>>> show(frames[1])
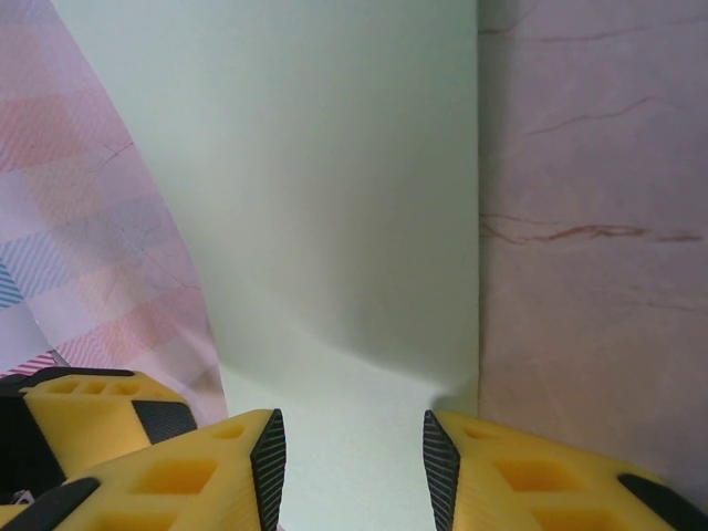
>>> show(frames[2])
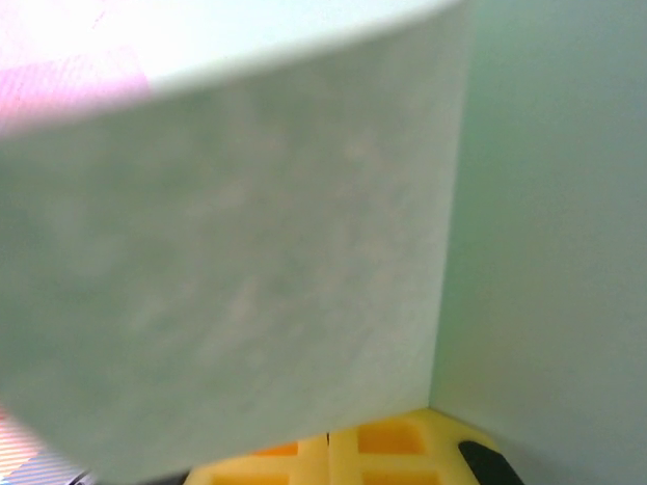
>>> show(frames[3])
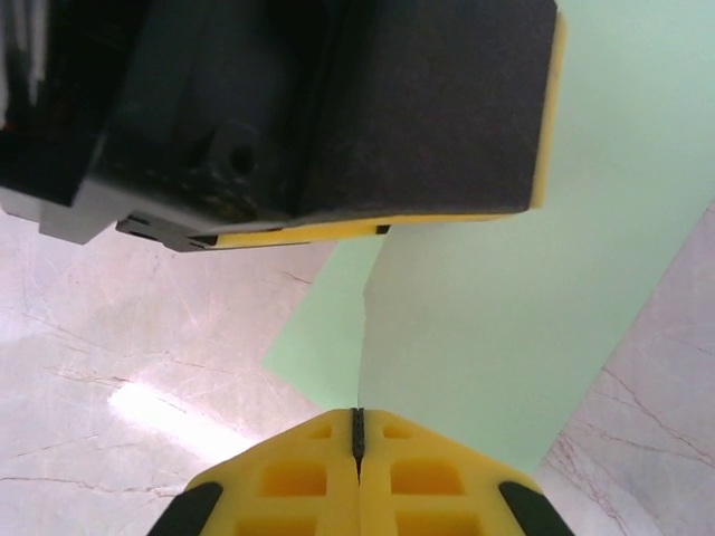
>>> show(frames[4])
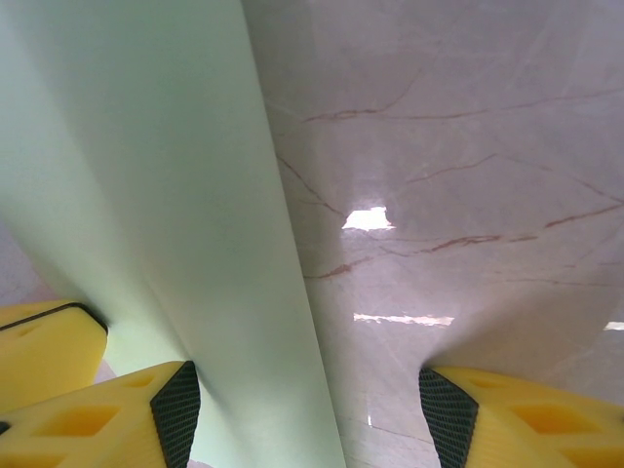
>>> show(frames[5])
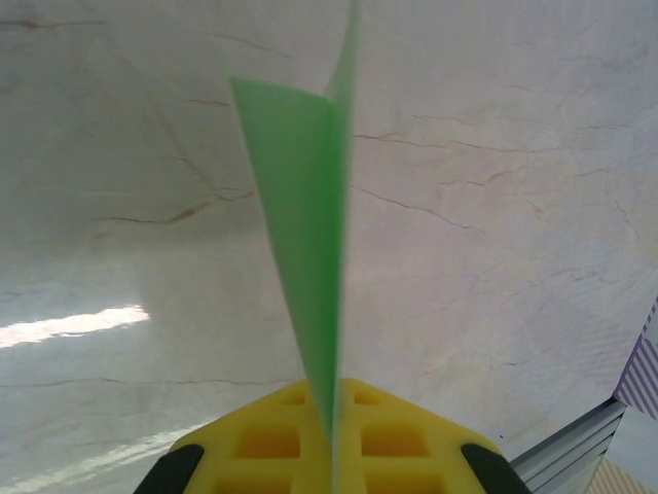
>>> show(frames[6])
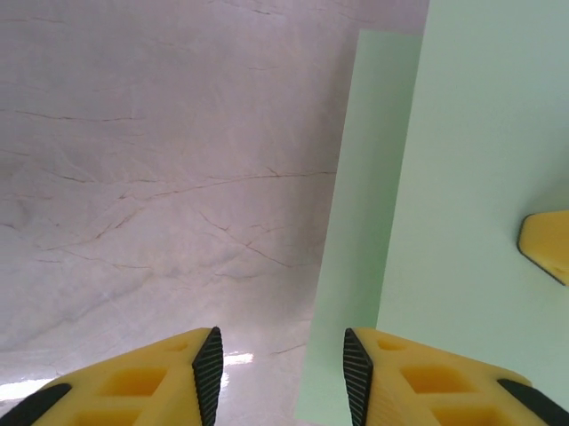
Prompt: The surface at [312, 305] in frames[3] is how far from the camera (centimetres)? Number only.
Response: 16.1

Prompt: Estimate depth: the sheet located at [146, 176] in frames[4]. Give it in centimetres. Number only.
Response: 7.7

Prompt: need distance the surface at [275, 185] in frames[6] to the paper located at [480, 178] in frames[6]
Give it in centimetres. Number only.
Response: 9.4

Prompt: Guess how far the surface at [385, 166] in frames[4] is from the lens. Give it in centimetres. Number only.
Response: 6.1

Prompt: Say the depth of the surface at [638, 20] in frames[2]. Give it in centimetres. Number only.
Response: 3.1

